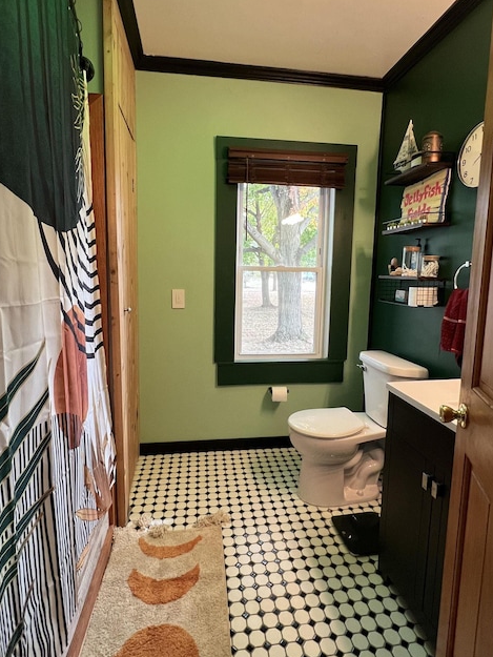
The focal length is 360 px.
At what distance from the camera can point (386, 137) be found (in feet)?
7.62

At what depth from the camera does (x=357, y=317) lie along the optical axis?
2.57 meters

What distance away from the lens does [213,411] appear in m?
2.51

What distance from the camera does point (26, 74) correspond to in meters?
0.80

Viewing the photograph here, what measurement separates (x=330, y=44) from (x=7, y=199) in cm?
201

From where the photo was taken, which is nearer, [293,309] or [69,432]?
[69,432]

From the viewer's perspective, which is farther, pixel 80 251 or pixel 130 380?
pixel 130 380

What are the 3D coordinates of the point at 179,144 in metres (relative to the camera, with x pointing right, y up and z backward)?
(-0.42, 1.16, -2.20)

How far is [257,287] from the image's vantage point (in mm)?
2516

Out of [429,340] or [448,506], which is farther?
[429,340]

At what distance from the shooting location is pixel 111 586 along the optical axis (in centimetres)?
147

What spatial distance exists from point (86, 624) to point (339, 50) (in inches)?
116

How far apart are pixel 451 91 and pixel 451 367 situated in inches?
53.0

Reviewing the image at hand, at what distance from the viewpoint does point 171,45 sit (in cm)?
197

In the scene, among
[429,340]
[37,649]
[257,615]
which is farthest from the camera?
[429,340]

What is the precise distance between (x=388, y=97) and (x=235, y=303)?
66.4 inches

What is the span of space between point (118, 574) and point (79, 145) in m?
1.69

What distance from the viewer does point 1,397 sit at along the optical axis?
2.34ft

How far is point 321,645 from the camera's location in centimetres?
126

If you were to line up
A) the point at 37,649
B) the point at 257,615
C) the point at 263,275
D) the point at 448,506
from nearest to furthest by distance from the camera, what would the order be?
1. the point at 37,649
2. the point at 448,506
3. the point at 257,615
4. the point at 263,275

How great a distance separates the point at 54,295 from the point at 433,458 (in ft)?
4.21

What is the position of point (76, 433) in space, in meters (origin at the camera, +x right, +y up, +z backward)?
(-0.54, -0.33, -1.14)

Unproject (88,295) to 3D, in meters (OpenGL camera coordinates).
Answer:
(-0.59, 0.13, -1.32)
